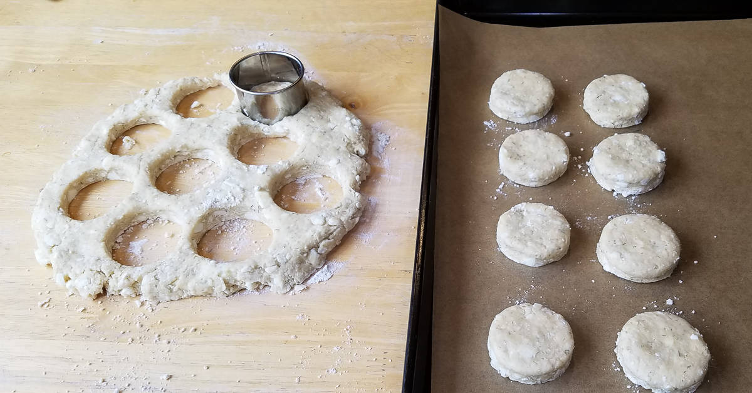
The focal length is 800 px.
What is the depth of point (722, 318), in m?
0.54
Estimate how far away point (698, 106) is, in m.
0.65
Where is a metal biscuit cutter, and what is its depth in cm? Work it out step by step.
Location: (269, 86)
Opposite edges: (230, 67), (307, 103)
Size in the image = sqrt((307 - 230)**2 + (103 - 67)**2) = 85 px
Physical size ~ 7.2 cm
Depth = focal length * physical size / size in the image = 800 * 7.2 / 85 = 67.8 cm
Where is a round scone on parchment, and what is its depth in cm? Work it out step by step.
Location: (530, 343)
Opposite edges: (488, 334), (571, 353)
Size in the image = sqrt((571 - 488)**2 + (353 - 334)**2) = 85 px
Physical size ~ 5.6 cm
Depth = focal length * physical size / size in the image = 800 * 5.6 / 85 = 52.7 cm
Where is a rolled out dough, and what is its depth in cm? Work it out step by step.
Location: (207, 204)
Opposite edges: (34, 231), (365, 163)
Size in the image = sqrt((365 - 34)**2 + (231 - 163)**2) = 338 px
Physical size ~ 25.9 cm
Depth = focal length * physical size / size in the image = 800 * 25.9 / 338 = 61.3 cm
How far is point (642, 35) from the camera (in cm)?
71.8
